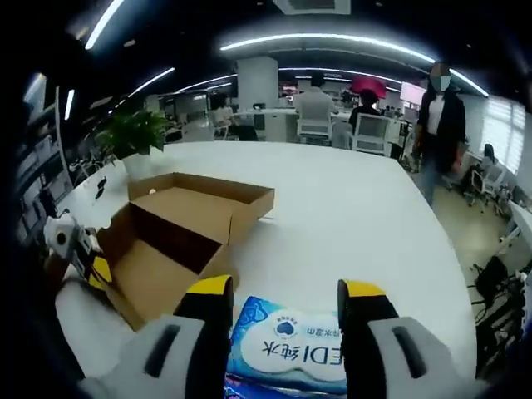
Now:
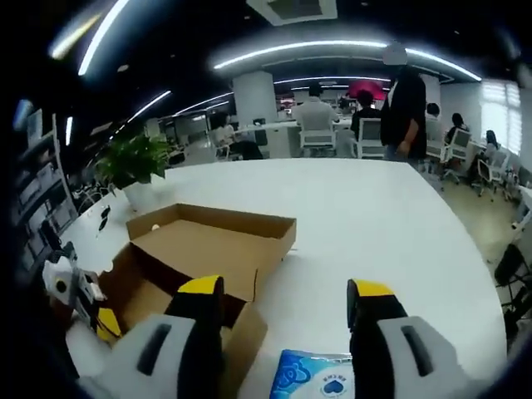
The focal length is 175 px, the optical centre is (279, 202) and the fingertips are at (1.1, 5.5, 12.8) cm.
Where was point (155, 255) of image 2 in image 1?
[152, 212]
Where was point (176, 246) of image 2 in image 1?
[170, 206]
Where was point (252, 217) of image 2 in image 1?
[234, 185]
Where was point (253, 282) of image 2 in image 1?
[228, 228]
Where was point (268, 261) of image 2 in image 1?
[244, 214]
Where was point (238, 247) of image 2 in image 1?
[223, 208]
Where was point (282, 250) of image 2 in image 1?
[258, 211]
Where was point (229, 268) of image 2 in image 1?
[212, 222]
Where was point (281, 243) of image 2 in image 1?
[257, 204]
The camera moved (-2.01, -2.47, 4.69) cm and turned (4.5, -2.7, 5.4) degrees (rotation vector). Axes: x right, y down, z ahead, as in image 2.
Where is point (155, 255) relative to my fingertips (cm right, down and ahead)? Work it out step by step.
Match in image 1: (152, 212)
Lens distortion: too large to triangulate
Estimated depth ~ 21.0 cm
Right of the camera ~ -19.2 cm
Down from the camera ~ 8.2 cm
From the fingertips = (right, down, depth) - fingertips = (-19.2, 8.2, 21.0) - (1.1, 5.5, 12.8) = (-20.3, 2.7, 8.2) cm
If I closed now, would that point be between the fingertips? no
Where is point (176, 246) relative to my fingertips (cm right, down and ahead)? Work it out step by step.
Match in image 1: (170, 206)
Lens distortion: too large to triangulate
Estimated depth ~ 24.5 cm
Right of the camera ~ -16.9 cm
Down from the camera ~ 7.2 cm
From the fingertips = (right, down, depth) - fingertips = (-16.9, 7.2, 24.5) - (1.1, 5.5, 12.8) = (-18.0, 1.7, 11.7) cm
If I closed now, would that point be between the fingertips? no
